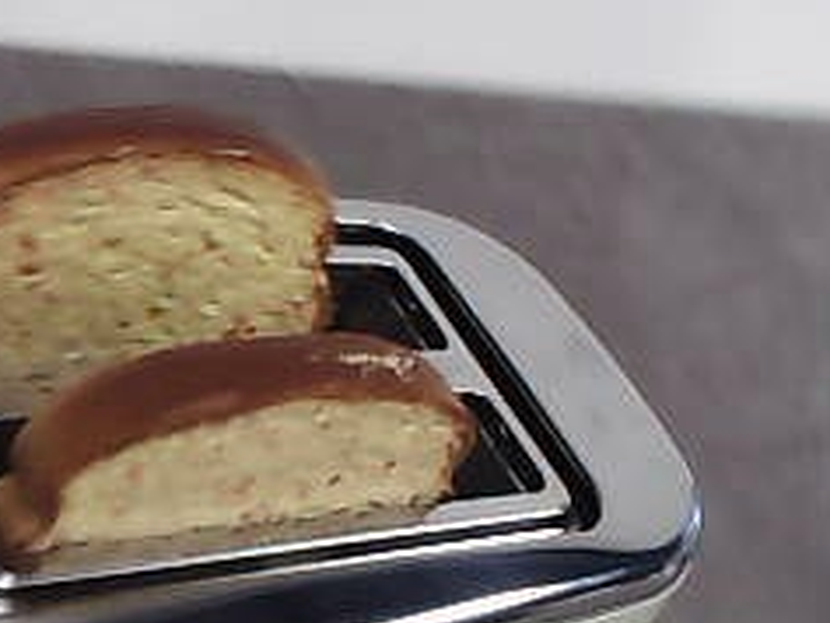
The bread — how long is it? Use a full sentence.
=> Measured along its longest side, the bread is about 9.8 centimeters.
